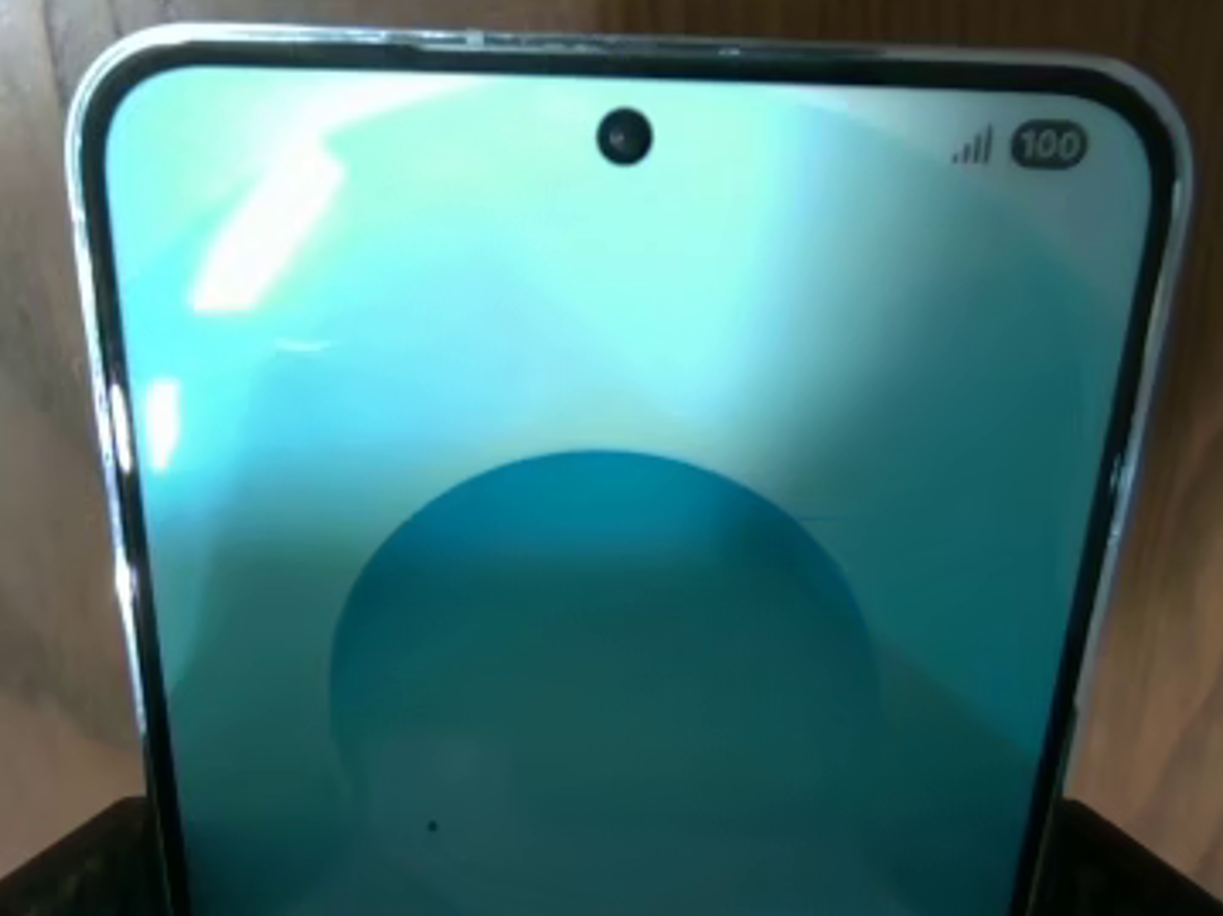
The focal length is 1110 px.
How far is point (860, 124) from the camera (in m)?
0.070
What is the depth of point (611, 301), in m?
0.073
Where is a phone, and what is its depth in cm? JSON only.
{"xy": [625, 342], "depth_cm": 7.4}
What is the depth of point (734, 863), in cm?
8.7
